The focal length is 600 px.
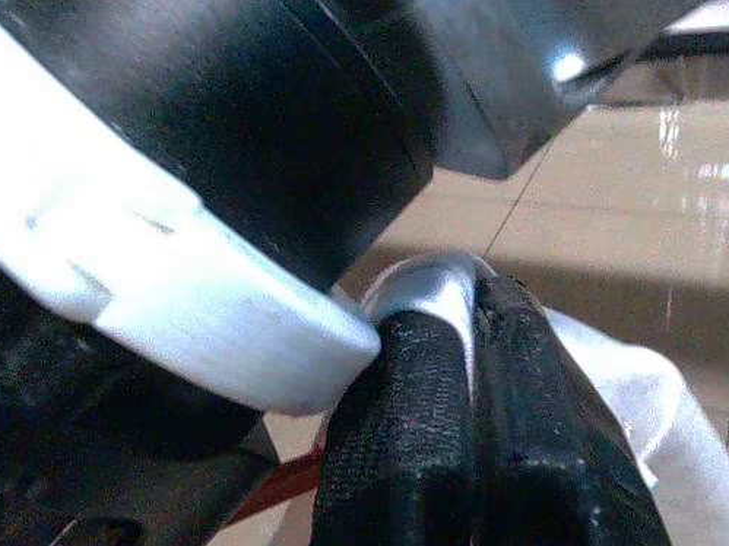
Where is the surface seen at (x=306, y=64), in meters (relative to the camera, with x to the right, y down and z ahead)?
(-0.006, -0.022, 0.064)

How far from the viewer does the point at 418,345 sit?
0.068 meters

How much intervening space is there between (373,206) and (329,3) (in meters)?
0.024

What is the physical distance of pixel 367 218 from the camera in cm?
7.6

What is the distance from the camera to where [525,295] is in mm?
86

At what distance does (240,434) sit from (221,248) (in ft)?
0.099

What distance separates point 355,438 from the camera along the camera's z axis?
62 mm

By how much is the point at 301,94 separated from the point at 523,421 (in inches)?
1.65

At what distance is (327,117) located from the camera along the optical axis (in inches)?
2.59

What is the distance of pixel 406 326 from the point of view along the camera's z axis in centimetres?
7.1

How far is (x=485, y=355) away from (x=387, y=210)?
0.023 metres

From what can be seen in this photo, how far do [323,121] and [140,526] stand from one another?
0.056 metres

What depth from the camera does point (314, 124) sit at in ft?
0.215

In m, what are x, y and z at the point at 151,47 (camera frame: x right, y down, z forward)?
(-0.021, -0.023, 0.061)

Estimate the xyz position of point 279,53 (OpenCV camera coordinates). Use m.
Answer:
(-0.009, -0.023, 0.063)

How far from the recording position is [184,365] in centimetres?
6.1

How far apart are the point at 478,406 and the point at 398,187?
0.029 meters

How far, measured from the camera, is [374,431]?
61 millimetres
